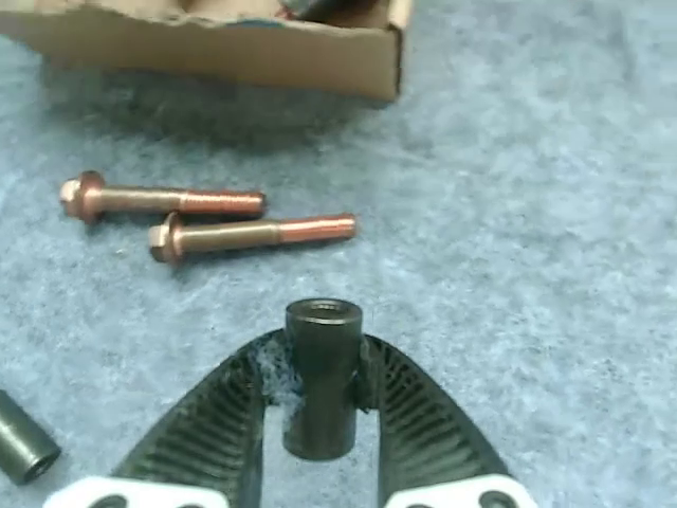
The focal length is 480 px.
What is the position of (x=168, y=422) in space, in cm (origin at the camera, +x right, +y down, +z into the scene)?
(-3.3, 3.1, 8.8)

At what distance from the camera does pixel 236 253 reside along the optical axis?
0.600ft

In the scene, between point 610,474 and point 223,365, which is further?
point 610,474

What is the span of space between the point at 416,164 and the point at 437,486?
122 mm

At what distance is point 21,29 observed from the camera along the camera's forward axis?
0.527 ft

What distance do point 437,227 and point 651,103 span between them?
8.5cm

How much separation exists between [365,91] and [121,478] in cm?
14.3

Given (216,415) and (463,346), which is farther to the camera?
(463,346)

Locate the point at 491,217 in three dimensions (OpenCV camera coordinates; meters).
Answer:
(0.051, -0.013, 0.172)

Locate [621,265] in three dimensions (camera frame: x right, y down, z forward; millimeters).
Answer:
(93, 4, 165)

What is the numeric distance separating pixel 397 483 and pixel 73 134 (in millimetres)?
187

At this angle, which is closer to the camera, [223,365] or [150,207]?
[223,365]

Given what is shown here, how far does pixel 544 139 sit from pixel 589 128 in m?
0.02

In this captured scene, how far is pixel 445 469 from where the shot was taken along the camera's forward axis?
0.08m

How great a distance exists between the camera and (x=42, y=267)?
192 mm

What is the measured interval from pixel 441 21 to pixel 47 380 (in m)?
0.21

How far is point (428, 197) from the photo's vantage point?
0.17 metres

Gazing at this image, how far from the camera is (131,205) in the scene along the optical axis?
17.9 cm

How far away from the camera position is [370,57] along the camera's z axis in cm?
14.5

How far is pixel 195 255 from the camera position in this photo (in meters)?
0.18

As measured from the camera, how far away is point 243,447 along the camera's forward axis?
0.09 metres
